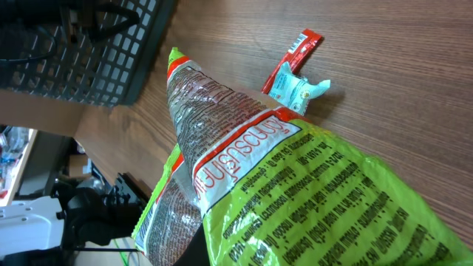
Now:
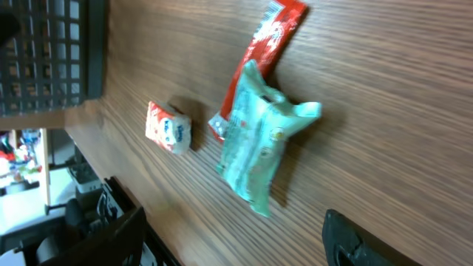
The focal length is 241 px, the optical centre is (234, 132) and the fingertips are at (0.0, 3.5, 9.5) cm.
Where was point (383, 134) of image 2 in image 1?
[366, 100]
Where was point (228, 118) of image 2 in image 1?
[268, 94]
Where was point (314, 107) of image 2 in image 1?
[328, 82]
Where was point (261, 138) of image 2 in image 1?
[294, 99]
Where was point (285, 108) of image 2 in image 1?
[309, 83]
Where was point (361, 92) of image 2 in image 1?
[353, 79]
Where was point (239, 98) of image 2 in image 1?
[277, 80]
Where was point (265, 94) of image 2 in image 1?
[296, 76]
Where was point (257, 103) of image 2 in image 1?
[292, 80]
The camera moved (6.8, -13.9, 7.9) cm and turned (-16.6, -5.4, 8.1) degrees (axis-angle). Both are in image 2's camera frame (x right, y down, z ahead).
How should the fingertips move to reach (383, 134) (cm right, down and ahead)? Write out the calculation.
Same point in image 1: (366, 100)
Lens distortion: small
Corrected for the turn = (366, 100) rotated by (16.6, 5.4, -8.1) degrees = (401, -5)
Shift in y = -5 - 134 = -139 px
Pixels from centre = -5 - 132 = -137 px
Depth = (focal length * move down - pixels from centre * move ahead) / shift = (241 * (-13.9) - (-137) * 7.9) / (-139) = (-3349.9 - (-1082.3)) / (-139) = -2267.6 / (-139) = 16.3 cm
Right of the camera = (x - centre x) * depth / focal length = (383 - 234) * 16.3 / 241 = 10.1 cm
Down from the camera = (y - centre y) * depth / focal length = (134 - 132) * 16.3 / 241 = 0.1 cm
Offset = (right, down, depth) - fingertips = (10.1, 0.1, 16.3) - (0.0, 3.5, 9.5) = (10.1, -3.4, 6.8) cm
Between the fingers? no
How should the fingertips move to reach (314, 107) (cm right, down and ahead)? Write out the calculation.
Same point in image 1: (328, 82)
Lens distortion: small
Corrected for the turn = (328, 82) rotated by (16.6, 5.4, -8.1) degrees = (354, -20)
Shift in y = -20 - 107 = -127 px
Pixels from centre = -20 - 132 = -152 px
Depth = (focal length * move down - pixels from centre * move ahead) / shift = (241 * (-13.9) - (-152) * 7.9) / (-127) = (-3349.9 - (-1200.8)) / (-127) = -2149.1 / (-127) = 16.9 cm
Right of the camera = (x - centre x) * depth / focal length = (314 - 234) * 16.9 / 241 = 5.6 cm
Down from the camera = (y - centre y) * depth / focal length = (107 - 132) * 16.9 / 241 = -1.8 cm
Offset = (right, down, depth) - fingertips = (5.6, -1.8, 16.9) - (0.0, 3.5, 9.5) = (5.6, -5.3, 7.4) cm
Between the fingers? no
